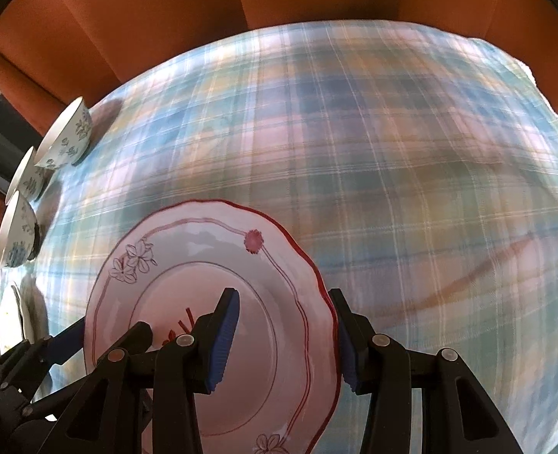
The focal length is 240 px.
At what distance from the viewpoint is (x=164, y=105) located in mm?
249

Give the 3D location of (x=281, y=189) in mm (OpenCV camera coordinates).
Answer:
(2, -27, 166)

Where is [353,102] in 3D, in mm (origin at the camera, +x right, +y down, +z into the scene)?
(67, -113, 187)

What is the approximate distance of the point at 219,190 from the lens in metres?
0.18

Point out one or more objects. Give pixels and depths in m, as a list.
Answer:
- pink plate [205,248]: 0.142 m

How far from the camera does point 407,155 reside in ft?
0.51

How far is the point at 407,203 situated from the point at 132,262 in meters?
0.20

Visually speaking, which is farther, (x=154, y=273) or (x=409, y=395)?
(x=154, y=273)

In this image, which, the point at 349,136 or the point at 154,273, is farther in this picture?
the point at 349,136

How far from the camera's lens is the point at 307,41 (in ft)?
0.79

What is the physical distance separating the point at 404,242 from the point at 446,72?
0.24 meters

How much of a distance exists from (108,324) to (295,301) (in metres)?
0.14

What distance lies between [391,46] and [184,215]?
1.020 ft

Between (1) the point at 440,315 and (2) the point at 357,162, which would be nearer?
(1) the point at 440,315

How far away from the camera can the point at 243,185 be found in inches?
6.87

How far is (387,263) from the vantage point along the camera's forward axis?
132 millimetres

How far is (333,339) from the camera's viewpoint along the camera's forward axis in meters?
0.09

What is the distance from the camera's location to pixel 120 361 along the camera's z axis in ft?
0.19
